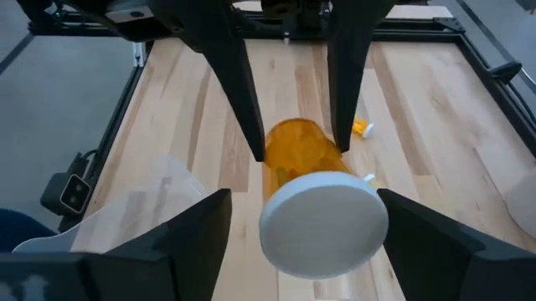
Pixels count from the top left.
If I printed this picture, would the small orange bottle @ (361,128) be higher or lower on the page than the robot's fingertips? higher
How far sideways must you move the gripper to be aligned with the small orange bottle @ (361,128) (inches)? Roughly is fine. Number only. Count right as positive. +6
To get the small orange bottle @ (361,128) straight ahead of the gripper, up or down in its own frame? down
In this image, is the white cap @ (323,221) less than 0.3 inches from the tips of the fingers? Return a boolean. false
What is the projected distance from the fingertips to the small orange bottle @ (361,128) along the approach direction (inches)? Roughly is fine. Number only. 15
